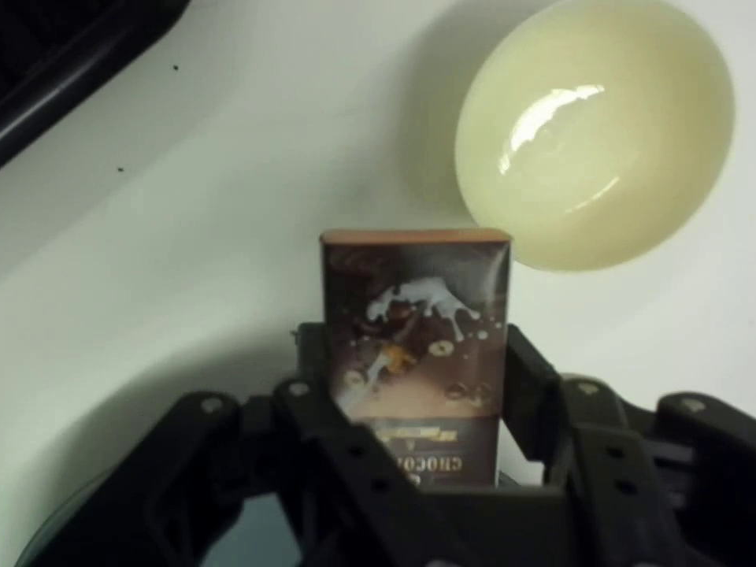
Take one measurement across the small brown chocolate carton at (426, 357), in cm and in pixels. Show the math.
Actual size ≈ 4.6 cm
Opposite edges: (326, 357), (505, 357)
Size in the image = 505 - 326 = 179 px
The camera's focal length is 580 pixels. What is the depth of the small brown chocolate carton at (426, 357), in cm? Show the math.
Depth = focal length × actual size / size in the image = 580 × 4.6 / 179 = 14.9 cm
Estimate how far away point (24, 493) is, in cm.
25.0
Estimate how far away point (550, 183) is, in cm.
20.0
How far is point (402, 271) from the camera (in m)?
0.144
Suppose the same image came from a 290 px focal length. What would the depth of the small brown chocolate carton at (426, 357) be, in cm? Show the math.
Depth = focal length × actual size / size in the image = 290 × 4.6 / 179 = 7.5 cm
